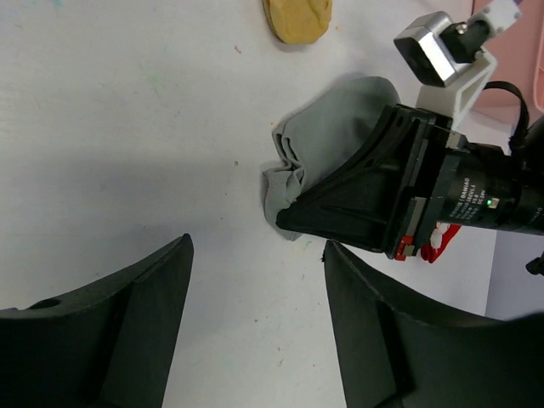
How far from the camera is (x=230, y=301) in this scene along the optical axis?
24.8 centimetres

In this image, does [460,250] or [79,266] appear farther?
[460,250]

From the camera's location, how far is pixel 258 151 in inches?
9.66

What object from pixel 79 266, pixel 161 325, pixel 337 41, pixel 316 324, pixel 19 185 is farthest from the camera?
pixel 316 324

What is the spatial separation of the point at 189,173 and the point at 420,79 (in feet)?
0.579

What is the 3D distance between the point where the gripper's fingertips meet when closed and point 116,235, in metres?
0.092

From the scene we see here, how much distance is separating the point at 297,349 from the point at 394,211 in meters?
0.160

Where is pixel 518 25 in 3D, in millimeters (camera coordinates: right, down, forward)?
(295, -216, 393)

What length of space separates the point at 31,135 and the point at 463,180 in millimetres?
252

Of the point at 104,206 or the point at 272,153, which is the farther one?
the point at 272,153

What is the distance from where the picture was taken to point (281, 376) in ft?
0.966

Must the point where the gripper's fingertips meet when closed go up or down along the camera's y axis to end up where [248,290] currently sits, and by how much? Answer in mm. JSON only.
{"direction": "down", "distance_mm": 47}

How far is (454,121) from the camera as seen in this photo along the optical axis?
0.208 metres

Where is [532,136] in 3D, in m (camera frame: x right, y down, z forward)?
(0.170, -0.045, 0.214)

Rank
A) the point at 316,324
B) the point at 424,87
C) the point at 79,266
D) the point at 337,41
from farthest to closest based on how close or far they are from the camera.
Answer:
the point at 316,324
the point at 337,41
the point at 424,87
the point at 79,266

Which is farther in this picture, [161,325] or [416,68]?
[416,68]

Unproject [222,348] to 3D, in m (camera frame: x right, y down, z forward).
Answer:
(-0.036, 0.106, 0.248)

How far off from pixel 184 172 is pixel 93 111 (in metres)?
0.060

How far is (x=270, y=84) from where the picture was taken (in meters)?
0.244

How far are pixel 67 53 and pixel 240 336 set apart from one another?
0.215 meters

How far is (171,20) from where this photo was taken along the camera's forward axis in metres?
0.192

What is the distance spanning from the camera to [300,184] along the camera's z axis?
0.847 feet

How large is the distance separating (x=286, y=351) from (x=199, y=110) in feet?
0.703

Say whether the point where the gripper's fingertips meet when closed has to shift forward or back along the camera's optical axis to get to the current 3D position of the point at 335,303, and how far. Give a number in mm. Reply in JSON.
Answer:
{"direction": "back", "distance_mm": 26}

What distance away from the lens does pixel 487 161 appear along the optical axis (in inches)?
8.87

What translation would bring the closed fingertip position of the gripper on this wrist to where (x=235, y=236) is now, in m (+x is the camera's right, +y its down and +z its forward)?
(-0.019, 0.005, 0.093)

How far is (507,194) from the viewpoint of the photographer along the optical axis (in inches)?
8.80
